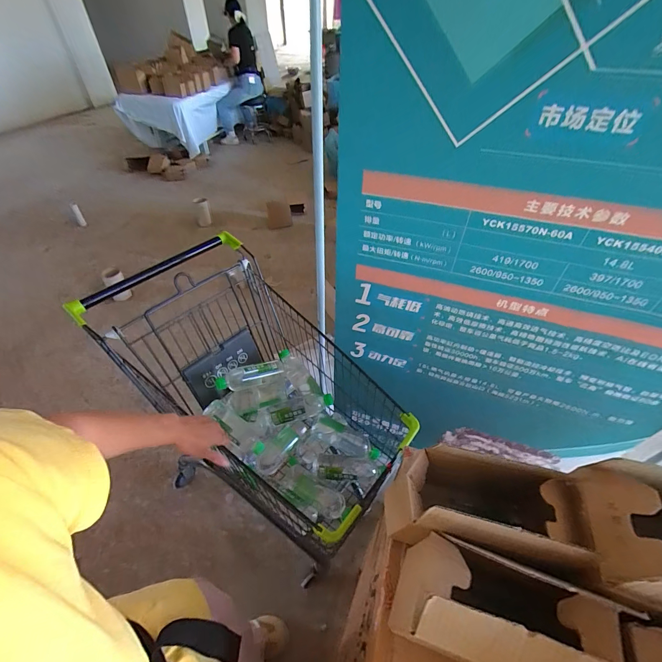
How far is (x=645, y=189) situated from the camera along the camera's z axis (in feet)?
1.337

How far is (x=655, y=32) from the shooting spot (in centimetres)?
31.2

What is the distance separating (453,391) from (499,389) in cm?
10.9

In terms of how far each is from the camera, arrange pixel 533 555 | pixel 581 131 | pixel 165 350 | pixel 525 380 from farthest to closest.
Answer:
pixel 165 350 > pixel 525 380 > pixel 581 131 > pixel 533 555

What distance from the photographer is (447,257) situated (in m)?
0.585

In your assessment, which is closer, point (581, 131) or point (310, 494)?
point (581, 131)

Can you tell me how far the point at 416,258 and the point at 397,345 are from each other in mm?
259

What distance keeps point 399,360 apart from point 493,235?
399 mm

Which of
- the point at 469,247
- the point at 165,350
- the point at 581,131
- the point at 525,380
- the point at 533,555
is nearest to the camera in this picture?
the point at 533,555

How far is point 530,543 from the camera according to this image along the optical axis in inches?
13.21

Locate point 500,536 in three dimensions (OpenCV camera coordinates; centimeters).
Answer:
(18.0, 21.9, 34.4)

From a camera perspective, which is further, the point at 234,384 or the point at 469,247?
the point at 234,384

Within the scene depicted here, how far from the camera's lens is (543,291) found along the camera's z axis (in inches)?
21.89

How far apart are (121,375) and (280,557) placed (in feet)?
3.907

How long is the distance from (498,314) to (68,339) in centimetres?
201.7

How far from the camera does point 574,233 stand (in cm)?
47.3

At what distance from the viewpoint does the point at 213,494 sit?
121.1 centimetres

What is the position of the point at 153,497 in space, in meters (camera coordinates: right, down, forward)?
(-0.656, 0.615, 1.194)

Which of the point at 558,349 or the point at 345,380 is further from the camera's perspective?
the point at 345,380

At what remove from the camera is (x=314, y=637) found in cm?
94.1

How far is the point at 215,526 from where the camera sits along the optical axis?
3.745 feet

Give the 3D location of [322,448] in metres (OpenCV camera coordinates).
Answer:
(-0.025, 0.326, 0.899)

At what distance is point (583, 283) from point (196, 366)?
0.857 m
